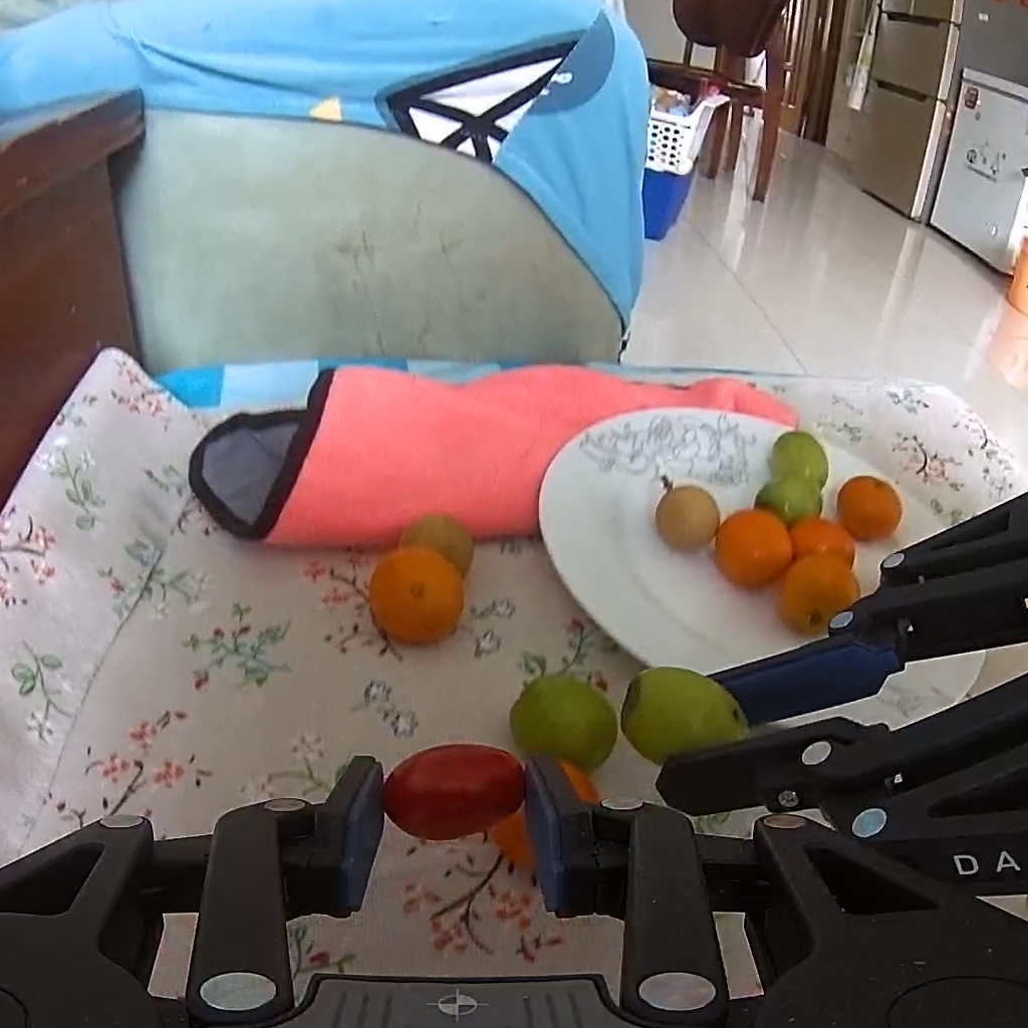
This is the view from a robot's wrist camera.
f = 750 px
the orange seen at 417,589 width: 0.033 meters
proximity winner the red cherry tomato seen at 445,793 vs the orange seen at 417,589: the red cherry tomato
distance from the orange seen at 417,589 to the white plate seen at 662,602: 0.093 meters
